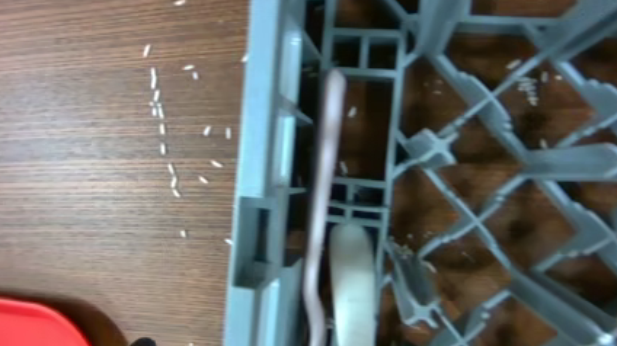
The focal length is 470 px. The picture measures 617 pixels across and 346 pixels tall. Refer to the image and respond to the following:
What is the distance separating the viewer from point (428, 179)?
23.9 centimetres

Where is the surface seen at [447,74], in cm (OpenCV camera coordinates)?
(6.5, -4.6, 22.9)

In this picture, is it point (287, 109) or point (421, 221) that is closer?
point (287, 109)

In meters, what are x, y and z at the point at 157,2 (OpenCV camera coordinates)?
(-0.085, -0.096, 0.262)

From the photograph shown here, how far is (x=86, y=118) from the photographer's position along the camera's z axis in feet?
0.88

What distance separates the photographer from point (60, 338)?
0.27 meters

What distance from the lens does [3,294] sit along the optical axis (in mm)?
276

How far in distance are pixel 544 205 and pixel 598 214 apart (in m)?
0.02

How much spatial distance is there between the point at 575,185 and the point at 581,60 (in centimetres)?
5.8

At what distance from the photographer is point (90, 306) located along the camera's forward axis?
0.27 m

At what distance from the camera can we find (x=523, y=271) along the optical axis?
0.761ft

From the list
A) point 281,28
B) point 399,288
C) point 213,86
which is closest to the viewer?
point 281,28

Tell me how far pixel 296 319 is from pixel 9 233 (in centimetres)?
19.1

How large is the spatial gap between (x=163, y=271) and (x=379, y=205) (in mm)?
126

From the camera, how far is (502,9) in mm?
233

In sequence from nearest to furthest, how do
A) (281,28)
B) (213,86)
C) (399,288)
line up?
(281,28) → (399,288) → (213,86)

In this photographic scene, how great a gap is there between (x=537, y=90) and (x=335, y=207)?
0.11 meters

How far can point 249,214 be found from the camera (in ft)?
0.51

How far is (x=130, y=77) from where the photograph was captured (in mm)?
264

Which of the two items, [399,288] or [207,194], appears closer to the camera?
[399,288]

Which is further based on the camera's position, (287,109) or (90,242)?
(90,242)

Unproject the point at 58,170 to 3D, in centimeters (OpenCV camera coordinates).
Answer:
(-14.9, -0.1, 27.1)

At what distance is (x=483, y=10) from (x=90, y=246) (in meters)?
0.25
